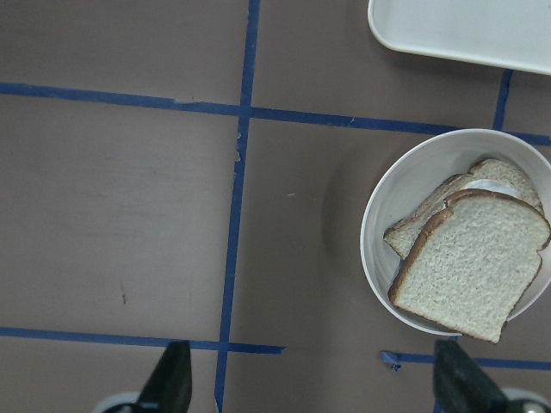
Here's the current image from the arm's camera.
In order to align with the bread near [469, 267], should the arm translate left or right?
Right.
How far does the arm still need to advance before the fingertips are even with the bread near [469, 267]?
20.6 cm.
